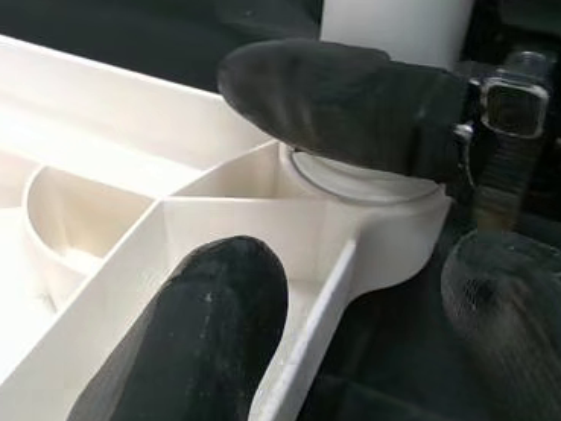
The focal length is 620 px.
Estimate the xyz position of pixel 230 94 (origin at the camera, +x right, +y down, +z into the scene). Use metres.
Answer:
(-0.013, -0.031, 0.167)

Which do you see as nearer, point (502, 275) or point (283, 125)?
point (502, 275)

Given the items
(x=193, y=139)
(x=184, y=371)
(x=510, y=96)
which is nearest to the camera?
(x=184, y=371)

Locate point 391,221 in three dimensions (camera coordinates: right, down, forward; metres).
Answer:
(0.034, 0.003, 0.191)

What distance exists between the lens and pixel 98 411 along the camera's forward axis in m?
0.06

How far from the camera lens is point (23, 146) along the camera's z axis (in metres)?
0.22

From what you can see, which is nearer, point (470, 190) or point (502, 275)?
point (502, 275)

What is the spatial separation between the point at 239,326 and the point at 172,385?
0.047 feet

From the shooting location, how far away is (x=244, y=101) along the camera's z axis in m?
0.16

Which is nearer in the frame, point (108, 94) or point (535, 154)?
point (535, 154)

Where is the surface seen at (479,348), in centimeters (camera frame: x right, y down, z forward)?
(2.7, 1.9, 8.3)

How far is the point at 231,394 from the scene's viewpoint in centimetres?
6.7

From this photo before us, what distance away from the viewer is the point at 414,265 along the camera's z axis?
0.691 feet

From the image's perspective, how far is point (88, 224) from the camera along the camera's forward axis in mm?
212

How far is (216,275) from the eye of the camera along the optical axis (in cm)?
8.2

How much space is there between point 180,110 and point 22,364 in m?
0.10

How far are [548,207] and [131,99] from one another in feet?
0.45

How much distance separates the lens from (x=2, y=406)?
0.13m

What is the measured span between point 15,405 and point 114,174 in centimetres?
9.2

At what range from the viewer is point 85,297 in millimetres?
159

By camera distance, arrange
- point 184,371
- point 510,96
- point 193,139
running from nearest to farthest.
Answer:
point 184,371 < point 510,96 < point 193,139

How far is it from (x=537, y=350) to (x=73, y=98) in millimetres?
192

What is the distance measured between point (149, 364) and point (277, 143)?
13.8 cm
